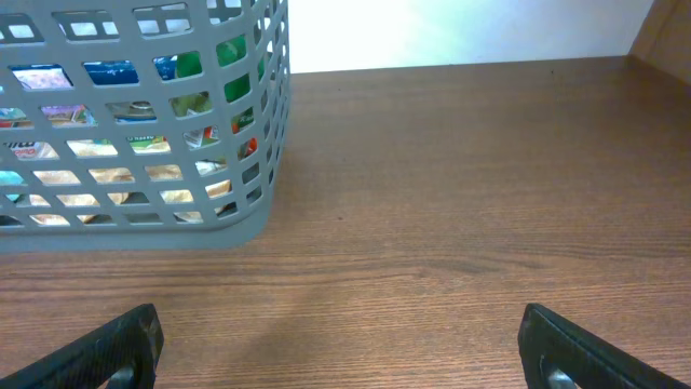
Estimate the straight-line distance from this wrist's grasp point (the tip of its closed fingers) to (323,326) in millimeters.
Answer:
168

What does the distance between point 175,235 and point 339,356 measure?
0.171 meters

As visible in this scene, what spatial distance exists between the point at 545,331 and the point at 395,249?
21.9 centimetres

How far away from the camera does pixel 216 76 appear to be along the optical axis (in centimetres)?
19.4

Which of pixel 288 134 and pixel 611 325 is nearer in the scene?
pixel 611 325

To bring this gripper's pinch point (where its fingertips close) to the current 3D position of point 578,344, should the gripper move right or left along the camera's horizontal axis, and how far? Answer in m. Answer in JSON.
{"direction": "right", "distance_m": 0.049}

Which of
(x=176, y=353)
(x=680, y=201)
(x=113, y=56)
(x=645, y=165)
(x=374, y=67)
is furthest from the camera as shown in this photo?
(x=374, y=67)

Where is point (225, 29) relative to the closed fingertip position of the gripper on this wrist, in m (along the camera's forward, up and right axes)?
(0.087, 0.120, -0.061)

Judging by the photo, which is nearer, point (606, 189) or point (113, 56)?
point (113, 56)

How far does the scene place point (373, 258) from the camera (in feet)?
0.965

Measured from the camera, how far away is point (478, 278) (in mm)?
277

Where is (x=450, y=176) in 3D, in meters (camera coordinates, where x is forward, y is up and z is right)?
(0.373, 0.018, 0.115)

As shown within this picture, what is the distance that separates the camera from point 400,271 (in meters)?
0.284

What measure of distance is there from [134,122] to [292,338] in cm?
17.2

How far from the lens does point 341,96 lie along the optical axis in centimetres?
52.0

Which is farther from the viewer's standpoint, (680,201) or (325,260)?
(680,201)

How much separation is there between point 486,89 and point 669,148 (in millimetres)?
230

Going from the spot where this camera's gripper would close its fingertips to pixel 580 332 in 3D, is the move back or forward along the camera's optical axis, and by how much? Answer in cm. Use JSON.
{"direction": "back", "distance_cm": 1.9}

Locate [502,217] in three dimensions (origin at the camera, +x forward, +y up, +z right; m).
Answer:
(0.325, -0.023, 0.149)

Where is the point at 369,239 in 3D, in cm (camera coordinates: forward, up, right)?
(31.1, -4.1, 2.4)

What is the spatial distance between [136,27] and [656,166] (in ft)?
1.601

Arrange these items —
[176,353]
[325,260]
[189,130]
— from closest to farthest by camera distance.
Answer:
[189,130] < [176,353] < [325,260]

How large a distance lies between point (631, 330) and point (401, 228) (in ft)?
0.584

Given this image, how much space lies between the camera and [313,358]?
0.767 ft

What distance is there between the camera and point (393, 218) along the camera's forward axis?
328mm

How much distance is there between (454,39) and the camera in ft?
1.887

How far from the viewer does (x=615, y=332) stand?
240mm
